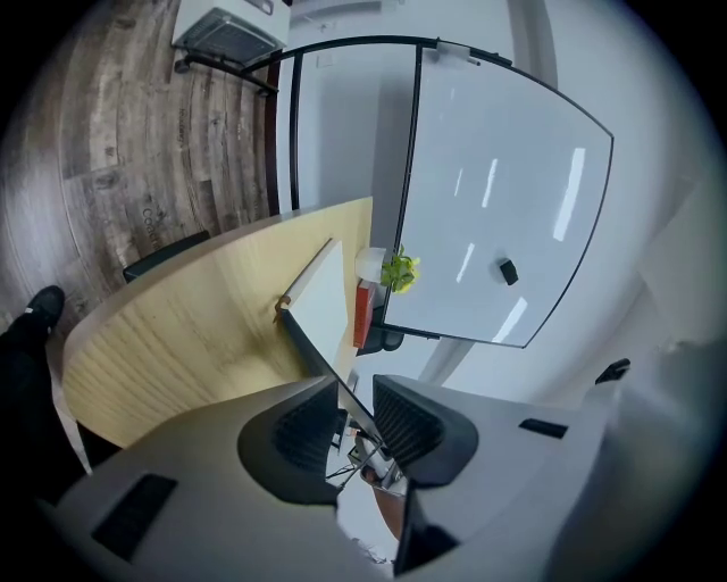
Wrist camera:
What is the distance between the camera and the point at x=335, y=246 (centimetres)? Round it. Write numbers in words.
Answer:
twenty-six centimetres
Would you say the point at x=393, y=365 is behind the point at x=247, y=161, depth-wise, from the camera's view?
Answer:
yes
How much is the distance from the point at x=335, y=246 to the point at x=460, y=388 (centimetres)? Round it. Write numbers in words.
Answer:
one hundred seventy-nine centimetres
Give the depth of the point at x=214, y=344 relative to the camera. Answer in centimetres. Round it. Write numbers in words.
Answer:
nine centimetres
The point at x=457, y=232 and the point at x=460, y=388: which is further from the camera?
Answer:
the point at x=460, y=388
Any idea how far the point at x=518, y=337 is from the point at x=214, y=344 (centimetres)? Round it. Write numbers in words.
Answer:
one hundred twenty-one centimetres
Under 40 centimetres from the camera, the point at x=518, y=337?
Answer:
no
